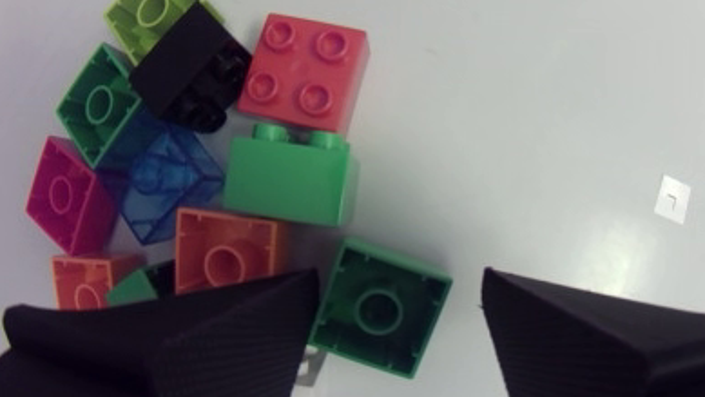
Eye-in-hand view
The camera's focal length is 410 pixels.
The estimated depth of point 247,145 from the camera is 4 in.
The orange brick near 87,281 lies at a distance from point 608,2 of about 9 in.
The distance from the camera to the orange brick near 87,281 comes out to 5 in.
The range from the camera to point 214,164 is 5 in.
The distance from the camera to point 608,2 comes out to 5 in.
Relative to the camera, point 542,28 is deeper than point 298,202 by 1 in.
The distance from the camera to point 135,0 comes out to 5 in.
